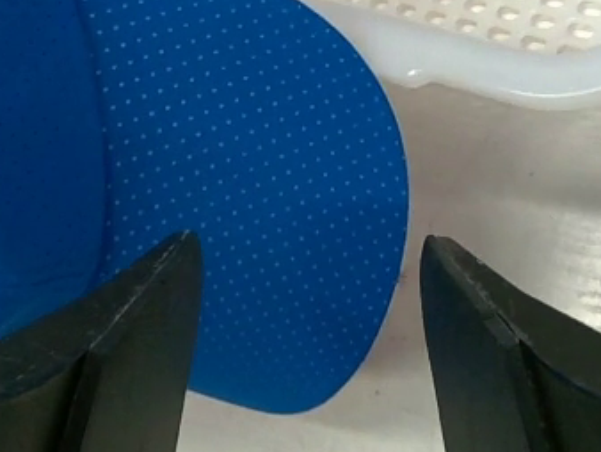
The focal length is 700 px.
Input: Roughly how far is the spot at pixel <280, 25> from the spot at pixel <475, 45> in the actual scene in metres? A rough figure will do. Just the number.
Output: 0.05
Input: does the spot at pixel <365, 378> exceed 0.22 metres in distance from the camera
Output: yes
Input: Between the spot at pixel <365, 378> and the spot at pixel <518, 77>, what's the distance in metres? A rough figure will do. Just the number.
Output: 0.16
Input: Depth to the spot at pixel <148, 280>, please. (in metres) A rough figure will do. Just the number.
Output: 0.12
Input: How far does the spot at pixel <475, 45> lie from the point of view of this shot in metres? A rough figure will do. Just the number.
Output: 0.17
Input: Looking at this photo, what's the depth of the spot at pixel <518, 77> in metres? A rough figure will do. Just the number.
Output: 0.16
